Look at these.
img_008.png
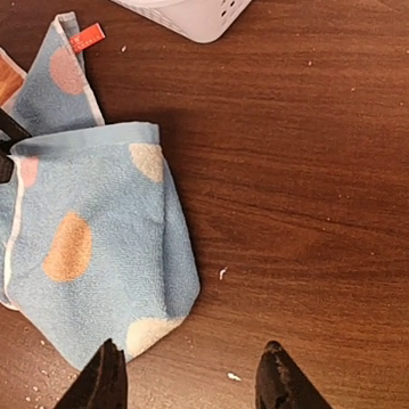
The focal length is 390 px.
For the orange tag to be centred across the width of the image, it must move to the right.
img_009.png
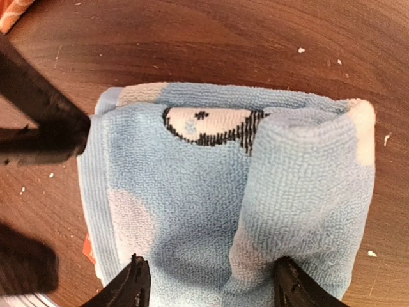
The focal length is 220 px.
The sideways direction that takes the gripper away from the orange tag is right.
